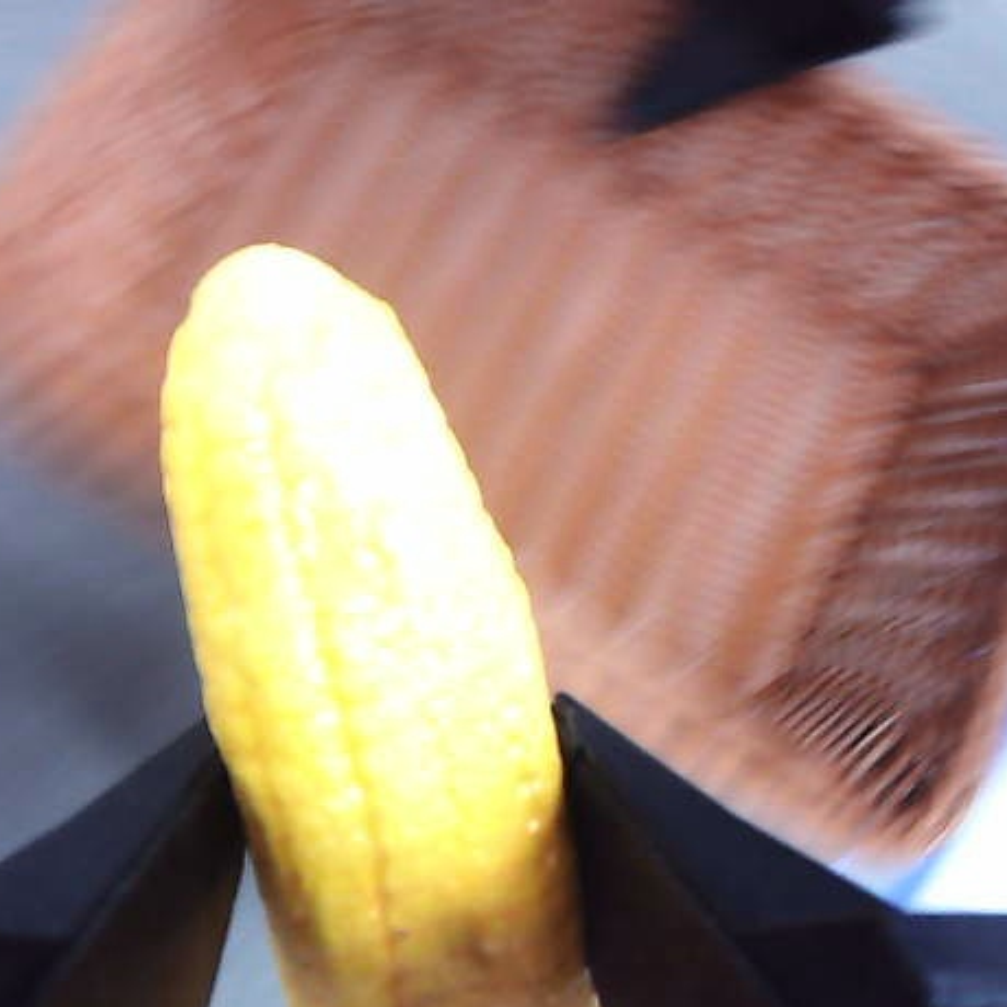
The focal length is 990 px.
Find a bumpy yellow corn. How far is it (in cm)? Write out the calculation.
Location: (353, 681)
Endpoints: (203, 691), (534, 628)
Span in the image = sqrt((534 - 203)^2 + (691 - 628)^2) = 337 px
Actual span ≈ 3.5 cm
Distance from the camera = focal length * actual span / span in the image = 990 * 3.5 / 337 = 10.3 cm
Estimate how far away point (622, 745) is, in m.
0.113
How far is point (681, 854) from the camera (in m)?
0.088
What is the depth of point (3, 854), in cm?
31.6
